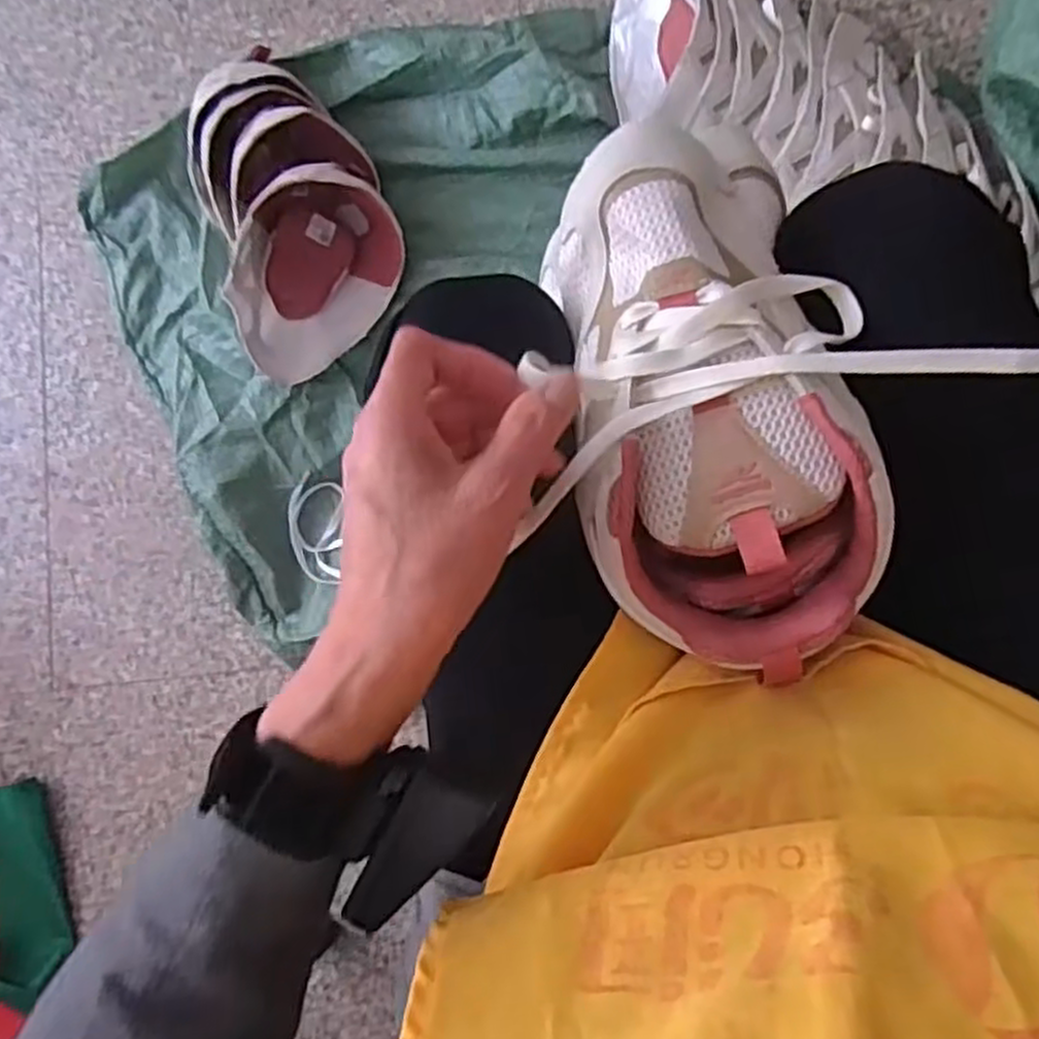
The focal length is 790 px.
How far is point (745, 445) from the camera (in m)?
0.31
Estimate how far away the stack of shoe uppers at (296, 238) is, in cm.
80.4
